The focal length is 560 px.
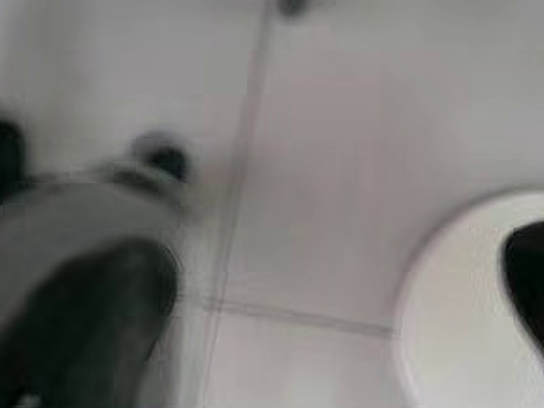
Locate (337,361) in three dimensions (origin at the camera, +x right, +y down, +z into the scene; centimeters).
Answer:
(7.8, 18.5, 66.0)

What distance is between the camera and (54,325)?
2.84 inches

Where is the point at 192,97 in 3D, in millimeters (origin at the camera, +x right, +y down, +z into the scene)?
(-87, -117, 617)

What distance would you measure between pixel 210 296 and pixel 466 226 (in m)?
0.306

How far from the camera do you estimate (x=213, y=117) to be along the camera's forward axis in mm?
621

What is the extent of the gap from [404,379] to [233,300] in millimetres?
221

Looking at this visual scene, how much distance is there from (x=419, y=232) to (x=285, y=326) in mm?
191

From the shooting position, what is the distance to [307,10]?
0.597 m

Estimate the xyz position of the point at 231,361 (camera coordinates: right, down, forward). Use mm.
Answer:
(-47, 181, 652)

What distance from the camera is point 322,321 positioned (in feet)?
2.148

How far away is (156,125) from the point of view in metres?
0.615

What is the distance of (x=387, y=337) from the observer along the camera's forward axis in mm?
656

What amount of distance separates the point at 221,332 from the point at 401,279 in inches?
8.56

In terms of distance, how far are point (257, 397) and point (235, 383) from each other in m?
0.031

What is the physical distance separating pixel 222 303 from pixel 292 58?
0.286 meters

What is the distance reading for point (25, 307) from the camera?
0.075 meters

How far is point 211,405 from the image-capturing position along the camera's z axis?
0.652 m

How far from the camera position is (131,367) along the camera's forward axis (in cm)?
8.9
